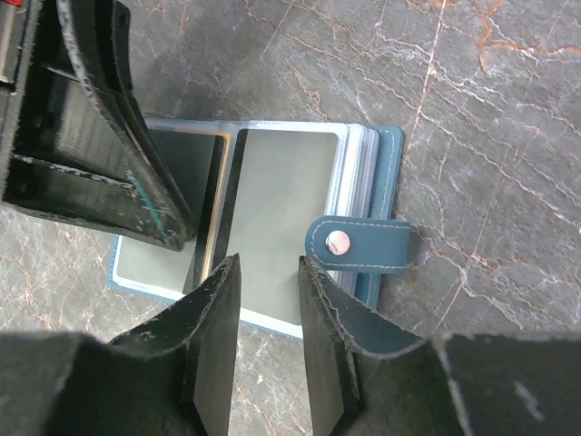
Tell me the distance between the dark card @ <210, 209> and the spot at pixel <203, 172>.
2.0 cm
Depth of the dark card @ <210, 209> from the viewer?
19.8 cm
Depth comparison between the spot at pixel <386, 276> and the spot at pixel <203, 172>: which is farther?
the spot at pixel <203, 172>
Estimate, in the real 3D scene, the distance from the spot at pixel <265, 81> to the spot at pixel <402, 129>.
7.8 cm
How far is the spot at pixel <173, 221> away from the spot at pixel <9, 20>?
9.9 cm
